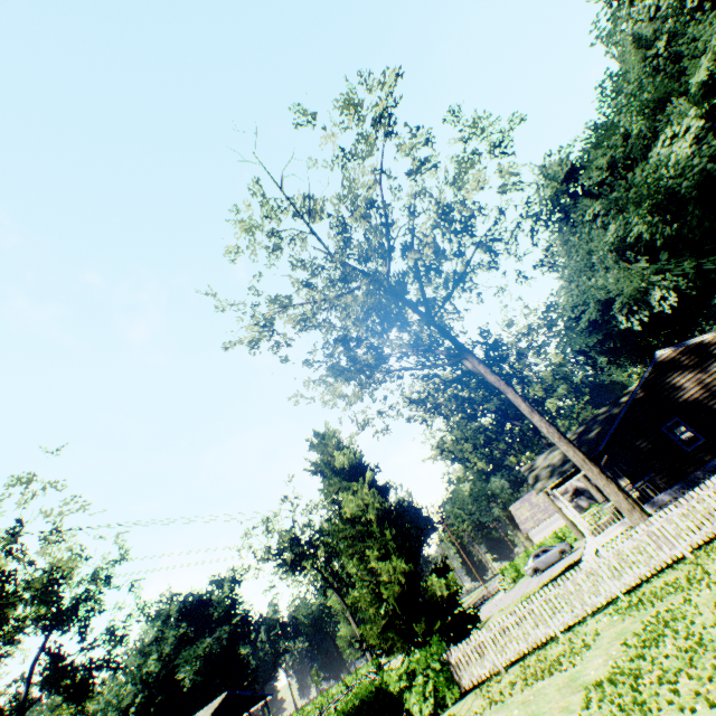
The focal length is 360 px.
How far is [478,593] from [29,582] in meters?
68.0

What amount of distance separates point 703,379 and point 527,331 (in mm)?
25132

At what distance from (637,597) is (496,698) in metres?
5.37

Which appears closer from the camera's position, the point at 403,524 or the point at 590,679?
the point at 590,679

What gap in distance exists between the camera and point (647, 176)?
21391mm

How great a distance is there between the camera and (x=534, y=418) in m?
16.3

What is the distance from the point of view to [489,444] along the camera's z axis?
164 ft

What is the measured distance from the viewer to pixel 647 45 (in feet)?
82.1

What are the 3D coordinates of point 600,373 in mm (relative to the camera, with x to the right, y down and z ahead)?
(26999, 1684, 39906)

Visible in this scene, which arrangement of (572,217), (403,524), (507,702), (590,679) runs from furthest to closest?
(572,217), (403,524), (507,702), (590,679)

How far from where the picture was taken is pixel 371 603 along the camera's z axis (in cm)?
1948

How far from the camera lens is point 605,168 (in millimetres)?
28547

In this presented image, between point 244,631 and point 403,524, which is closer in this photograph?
point 403,524

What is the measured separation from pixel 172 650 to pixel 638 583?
63.8 m

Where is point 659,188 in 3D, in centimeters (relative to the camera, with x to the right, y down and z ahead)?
(1816, -1021, 2156)

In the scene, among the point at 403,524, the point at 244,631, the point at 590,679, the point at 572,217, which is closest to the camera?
the point at 590,679

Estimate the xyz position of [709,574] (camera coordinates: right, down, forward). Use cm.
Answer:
(927, 570, 943)

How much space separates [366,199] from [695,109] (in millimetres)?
22604

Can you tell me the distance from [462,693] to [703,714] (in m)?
11.5

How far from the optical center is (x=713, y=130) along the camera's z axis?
21.5m

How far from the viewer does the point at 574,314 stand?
31.2 metres

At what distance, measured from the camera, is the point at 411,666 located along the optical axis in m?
14.2

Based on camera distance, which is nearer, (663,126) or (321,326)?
(321,326)
